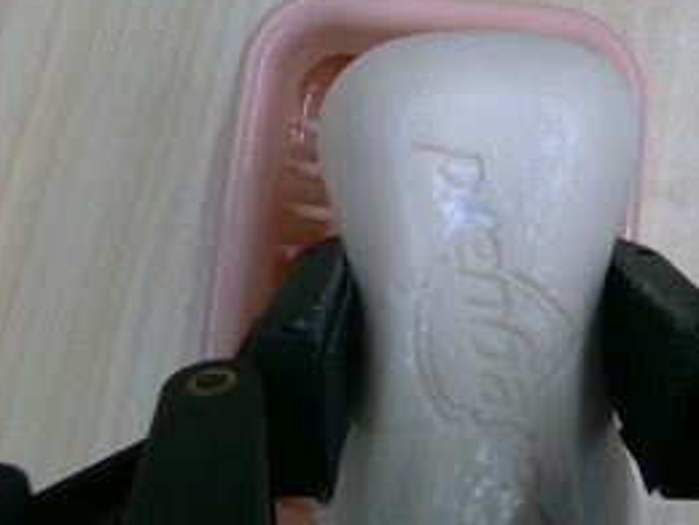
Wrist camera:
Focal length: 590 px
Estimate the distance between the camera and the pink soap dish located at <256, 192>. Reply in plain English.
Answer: About 12.5 centimeters.
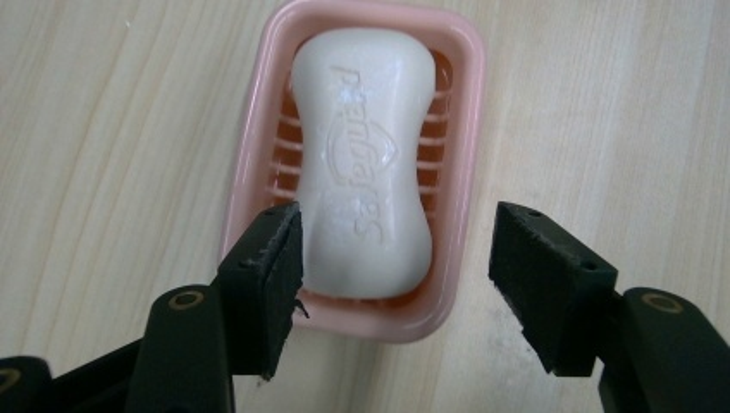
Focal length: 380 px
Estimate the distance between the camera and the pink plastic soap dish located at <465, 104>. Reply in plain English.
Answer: About 13.4 centimeters.
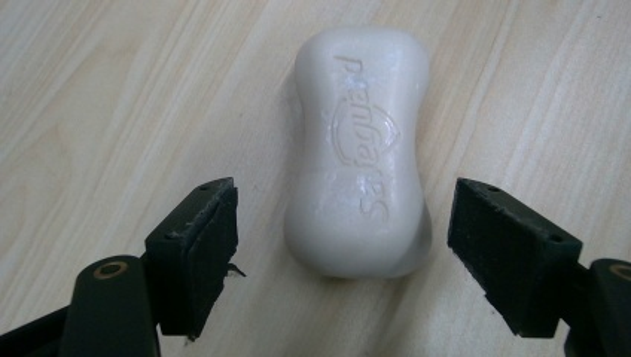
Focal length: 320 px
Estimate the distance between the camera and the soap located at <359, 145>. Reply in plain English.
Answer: About 10.7 centimeters.
